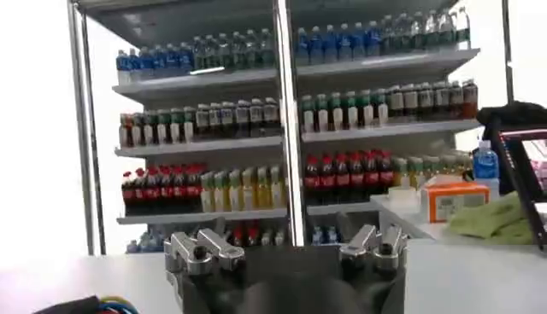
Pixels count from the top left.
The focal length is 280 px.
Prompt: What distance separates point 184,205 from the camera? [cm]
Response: 149.0cm

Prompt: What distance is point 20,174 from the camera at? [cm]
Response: 205.9cm

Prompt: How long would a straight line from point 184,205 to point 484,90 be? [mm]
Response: 1906mm

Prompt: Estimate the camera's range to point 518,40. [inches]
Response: 71.4in

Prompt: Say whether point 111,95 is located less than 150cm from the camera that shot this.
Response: No

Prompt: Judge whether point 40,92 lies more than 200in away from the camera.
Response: No

